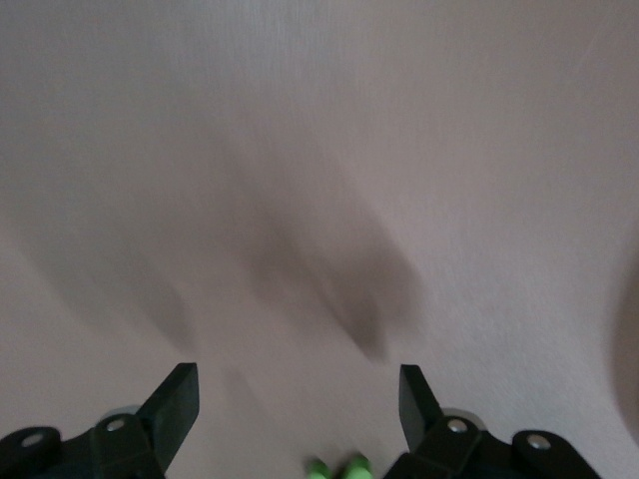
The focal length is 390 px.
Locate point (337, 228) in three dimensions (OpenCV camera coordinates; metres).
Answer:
(0.006, -0.007, 0.164)

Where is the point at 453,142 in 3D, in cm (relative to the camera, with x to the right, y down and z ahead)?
(5.3, -4.1, 15.5)

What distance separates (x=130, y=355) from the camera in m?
0.179

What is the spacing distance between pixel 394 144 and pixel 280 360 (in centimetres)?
10.7

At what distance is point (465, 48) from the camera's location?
5.85 inches

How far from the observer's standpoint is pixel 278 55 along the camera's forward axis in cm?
15.2

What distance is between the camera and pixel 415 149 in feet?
0.513

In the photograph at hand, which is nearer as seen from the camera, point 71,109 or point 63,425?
point 71,109

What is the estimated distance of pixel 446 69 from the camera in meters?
0.150

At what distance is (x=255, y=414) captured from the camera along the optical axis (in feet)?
0.597

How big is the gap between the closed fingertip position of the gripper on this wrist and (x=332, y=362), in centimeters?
2.0

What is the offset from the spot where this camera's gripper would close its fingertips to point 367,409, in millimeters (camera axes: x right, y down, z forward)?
(31, 15, 14)

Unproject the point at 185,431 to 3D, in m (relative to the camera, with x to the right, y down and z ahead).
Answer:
(-0.050, 0.068, 0.139)

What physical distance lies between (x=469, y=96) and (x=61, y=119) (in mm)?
168

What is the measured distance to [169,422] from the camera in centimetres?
12.4

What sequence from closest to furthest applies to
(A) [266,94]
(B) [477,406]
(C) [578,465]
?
1. (C) [578,465]
2. (A) [266,94]
3. (B) [477,406]

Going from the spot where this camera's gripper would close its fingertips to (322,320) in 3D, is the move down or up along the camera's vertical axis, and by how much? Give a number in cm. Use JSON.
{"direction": "up", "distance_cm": 2.8}

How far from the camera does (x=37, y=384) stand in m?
0.185

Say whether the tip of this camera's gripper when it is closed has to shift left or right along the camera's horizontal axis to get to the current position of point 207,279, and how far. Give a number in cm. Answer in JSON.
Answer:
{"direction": "left", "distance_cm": 4.1}

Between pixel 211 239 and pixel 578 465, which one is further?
pixel 211 239

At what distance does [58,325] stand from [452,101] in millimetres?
200

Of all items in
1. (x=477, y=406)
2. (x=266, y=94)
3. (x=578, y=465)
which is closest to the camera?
(x=578, y=465)

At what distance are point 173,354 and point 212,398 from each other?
28 mm

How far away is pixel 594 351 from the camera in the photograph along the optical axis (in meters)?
0.168

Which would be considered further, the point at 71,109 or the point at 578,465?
the point at 71,109

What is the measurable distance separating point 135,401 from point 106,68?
0.491 ft

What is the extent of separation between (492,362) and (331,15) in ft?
0.526
